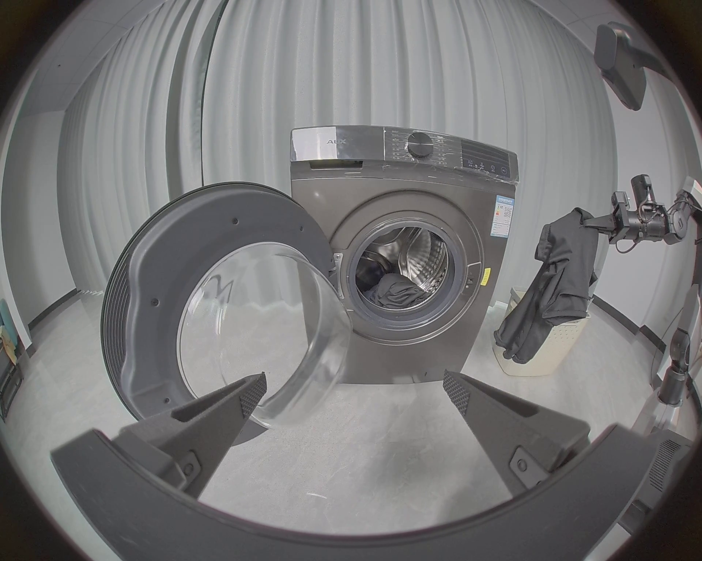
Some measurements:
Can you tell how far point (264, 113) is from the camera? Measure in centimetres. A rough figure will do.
73
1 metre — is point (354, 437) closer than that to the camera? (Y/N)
Y
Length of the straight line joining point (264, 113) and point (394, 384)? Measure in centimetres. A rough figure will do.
144
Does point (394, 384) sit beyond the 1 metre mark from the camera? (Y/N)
N
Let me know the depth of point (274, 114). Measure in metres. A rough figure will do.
0.73
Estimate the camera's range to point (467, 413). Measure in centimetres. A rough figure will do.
7
